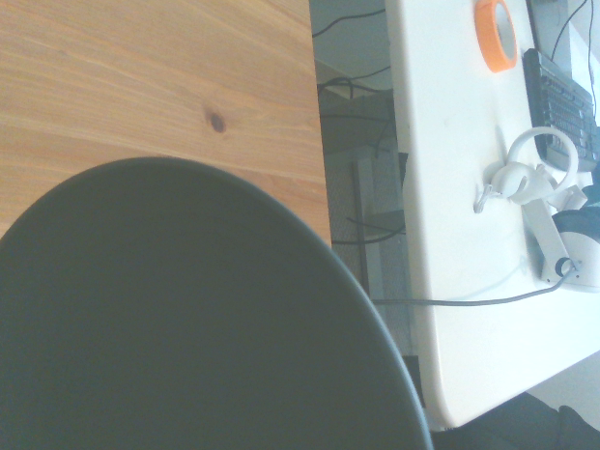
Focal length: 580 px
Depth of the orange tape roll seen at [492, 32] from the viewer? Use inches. 30.8 in.
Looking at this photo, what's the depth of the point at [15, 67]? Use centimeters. 28.3 cm.
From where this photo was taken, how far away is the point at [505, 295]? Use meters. 0.750 m.
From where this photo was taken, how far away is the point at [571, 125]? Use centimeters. 105.9 cm.
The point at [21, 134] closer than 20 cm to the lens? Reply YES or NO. NO.
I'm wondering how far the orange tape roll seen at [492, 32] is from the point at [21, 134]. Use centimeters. 66.8 cm.
